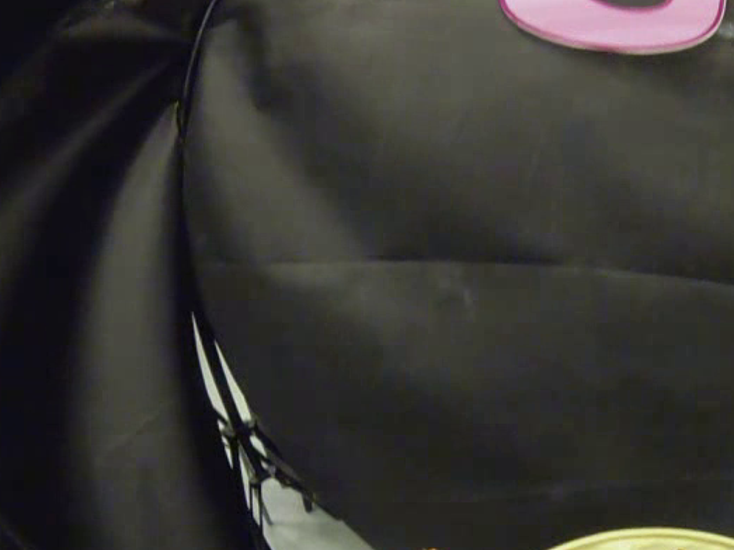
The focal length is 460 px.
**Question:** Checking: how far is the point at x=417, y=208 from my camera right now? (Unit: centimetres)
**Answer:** Around 45.3 cm.

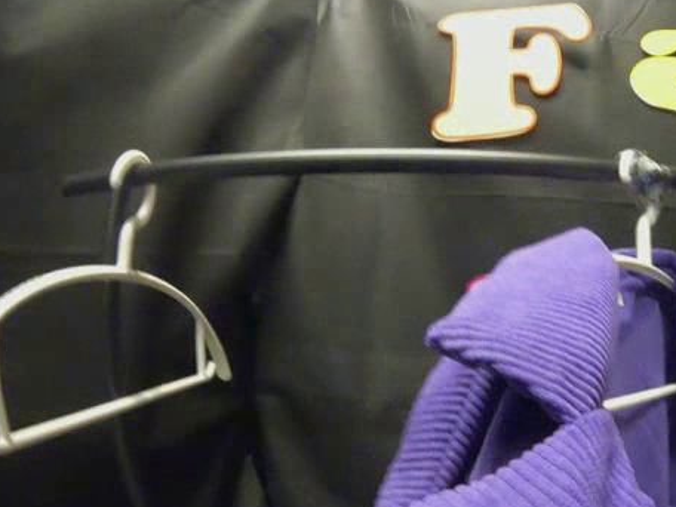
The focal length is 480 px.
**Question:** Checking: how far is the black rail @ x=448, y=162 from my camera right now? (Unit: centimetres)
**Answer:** Around 28.7 cm.

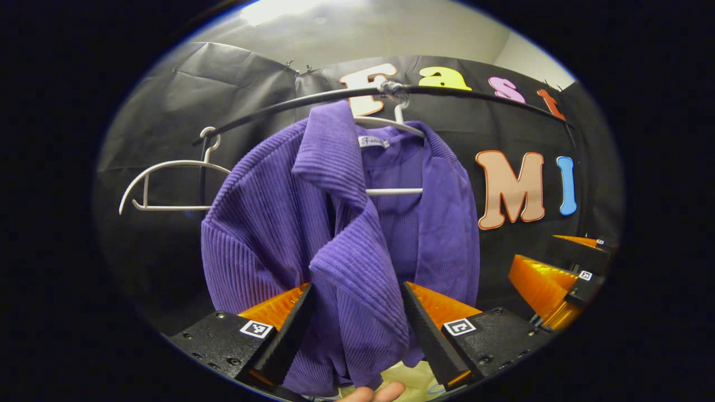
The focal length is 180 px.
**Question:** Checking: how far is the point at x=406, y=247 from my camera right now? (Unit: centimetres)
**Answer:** Around 22.4 cm.

